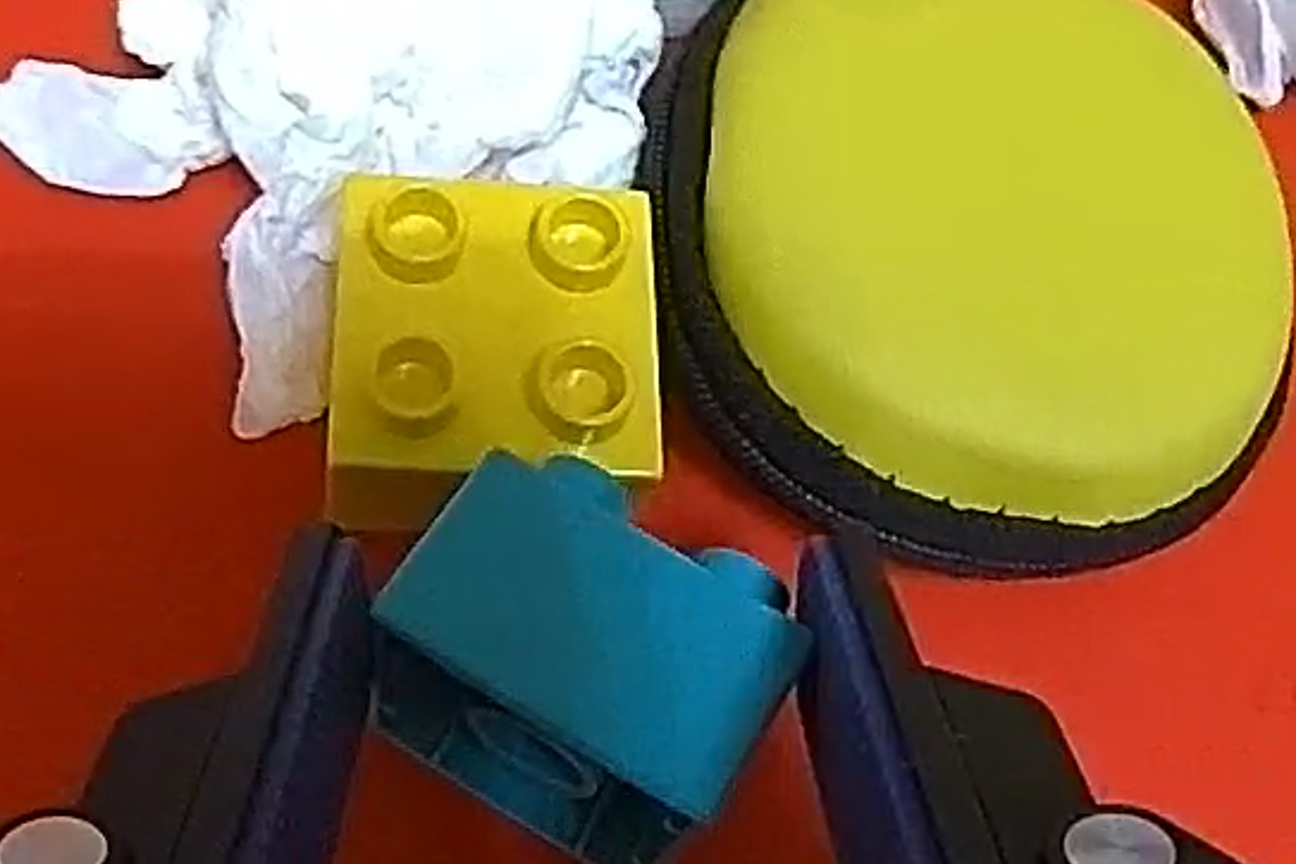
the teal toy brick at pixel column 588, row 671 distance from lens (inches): 4
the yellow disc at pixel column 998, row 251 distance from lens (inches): 6
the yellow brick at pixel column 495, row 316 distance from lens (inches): 6
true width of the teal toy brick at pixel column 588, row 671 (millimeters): 31
